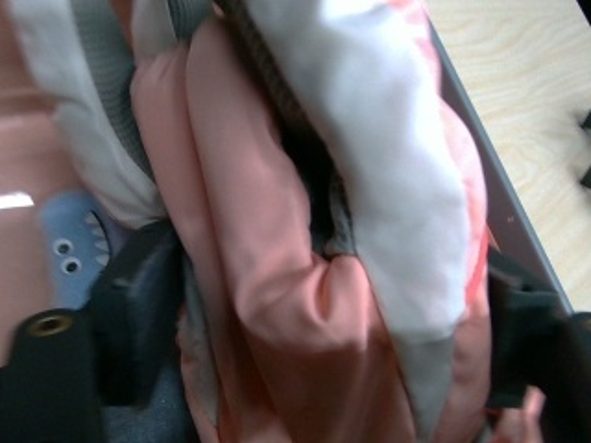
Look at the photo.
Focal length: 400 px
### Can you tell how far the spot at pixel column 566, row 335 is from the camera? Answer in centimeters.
6.9

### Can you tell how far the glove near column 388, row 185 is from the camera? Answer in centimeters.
6.5

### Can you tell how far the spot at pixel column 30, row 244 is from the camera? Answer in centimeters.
14.7

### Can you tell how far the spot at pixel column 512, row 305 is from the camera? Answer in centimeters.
7.4

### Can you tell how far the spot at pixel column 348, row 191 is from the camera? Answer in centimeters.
6.8

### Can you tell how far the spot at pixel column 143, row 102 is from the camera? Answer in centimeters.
8.1

